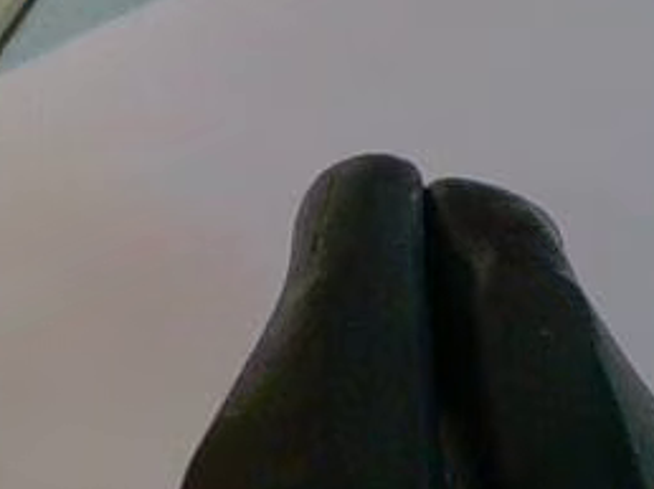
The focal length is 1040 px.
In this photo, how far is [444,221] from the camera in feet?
0.295

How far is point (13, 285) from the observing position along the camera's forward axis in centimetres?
20.4

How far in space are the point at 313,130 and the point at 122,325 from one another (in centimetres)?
7.3

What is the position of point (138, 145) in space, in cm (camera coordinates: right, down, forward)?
(-4.3, -2.3, 23.7)

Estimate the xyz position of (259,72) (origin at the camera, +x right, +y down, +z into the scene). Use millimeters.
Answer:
(-17, -44, 263)

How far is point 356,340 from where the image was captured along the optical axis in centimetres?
7.0

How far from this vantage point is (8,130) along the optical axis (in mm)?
238

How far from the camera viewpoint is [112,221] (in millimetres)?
218

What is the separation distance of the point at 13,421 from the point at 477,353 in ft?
0.424

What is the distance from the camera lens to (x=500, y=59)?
10.75 inches

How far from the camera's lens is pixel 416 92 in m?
0.260

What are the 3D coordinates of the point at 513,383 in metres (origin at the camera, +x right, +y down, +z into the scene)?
(0.012, 0.009, 0.068)

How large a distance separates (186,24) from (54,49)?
0.036m

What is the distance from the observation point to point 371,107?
0.834ft

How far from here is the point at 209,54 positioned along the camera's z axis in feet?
0.876

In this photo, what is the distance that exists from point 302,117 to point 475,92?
0.046 metres
